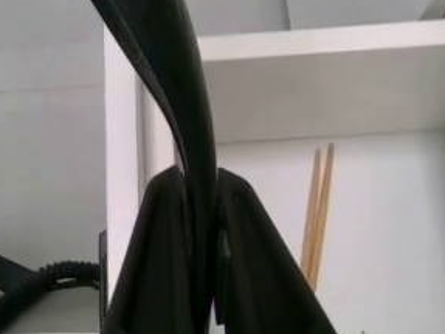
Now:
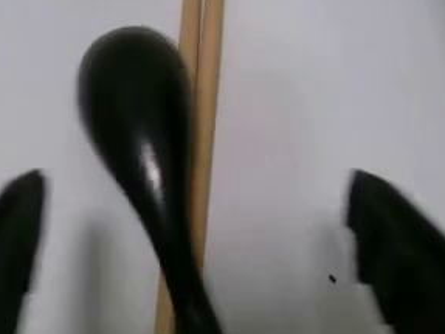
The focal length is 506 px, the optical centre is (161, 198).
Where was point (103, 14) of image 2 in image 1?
[298, 195]
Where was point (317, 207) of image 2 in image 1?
[372, 294]
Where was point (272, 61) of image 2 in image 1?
[365, 229]
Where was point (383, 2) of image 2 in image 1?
[420, 214]
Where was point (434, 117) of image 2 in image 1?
[433, 268]
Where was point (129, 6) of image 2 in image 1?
[310, 194]
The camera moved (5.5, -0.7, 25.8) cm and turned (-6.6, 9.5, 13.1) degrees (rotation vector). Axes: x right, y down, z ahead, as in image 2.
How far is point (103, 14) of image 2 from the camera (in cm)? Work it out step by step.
In image 1: (298, 195)
Lens distortion: small
Without the rotation = (298, 195) rotated by (6.6, -9.5, -13.1) degrees = (202, 117)
Disparity in y = 117 - 14 = 103 px
Pixels from centre = 117 - 198 = -81 px
Depth = (focal length * move down - pixels from centre * move ahead) / disparity = (506 * (-0.7) - (-81) * 25.8) / 103 = (-354.2 - (-2089.8)) / 103 = 1735.6 / 103 = 16.9 cm
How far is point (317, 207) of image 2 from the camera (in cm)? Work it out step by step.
In image 1: (372, 294)
Lens distortion: small
Without the rotation = (372, 294) rotated by (6.6, -9.5, -13.1) degrees = (287, 194)
Disparity in x = 287 - 317 = -30 px
Pixels from centre = 287 - 161 = 126 px
Depth = (focal length * move right - pixels from centre * move ahead) / disparity = (506 * 5.5 - 126 * 25.8) / (-30) = (2783 - 3250.8) / (-30) = -467.8 / (-30) = 15.6 cm
